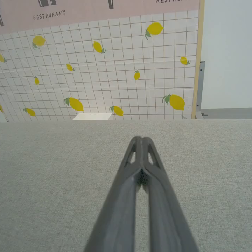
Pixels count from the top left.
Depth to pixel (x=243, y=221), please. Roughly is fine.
About 7 inches.
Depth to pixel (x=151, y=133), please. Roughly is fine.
About 15 inches.
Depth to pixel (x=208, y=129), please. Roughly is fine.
About 14 inches.
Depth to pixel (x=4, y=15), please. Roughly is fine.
About 34 inches.
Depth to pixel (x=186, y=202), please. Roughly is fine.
About 9 inches.
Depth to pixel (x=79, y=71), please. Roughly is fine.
About 37 inches.
